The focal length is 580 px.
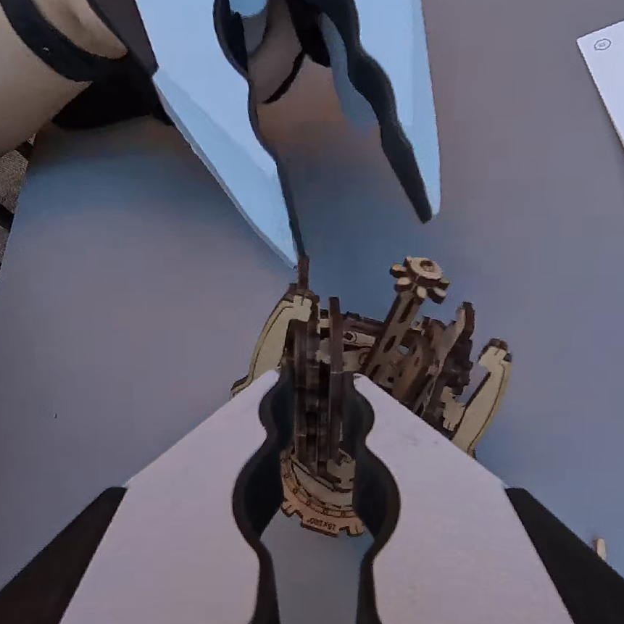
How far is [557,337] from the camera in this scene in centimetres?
21.2

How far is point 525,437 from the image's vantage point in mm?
196

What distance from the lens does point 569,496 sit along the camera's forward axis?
18.0 centimetres

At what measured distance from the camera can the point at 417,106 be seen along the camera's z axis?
0.591 ft

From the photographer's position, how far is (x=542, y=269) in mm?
229

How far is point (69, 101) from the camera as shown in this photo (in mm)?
360

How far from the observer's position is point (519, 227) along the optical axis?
243mm

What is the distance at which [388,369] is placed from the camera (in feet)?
0.562
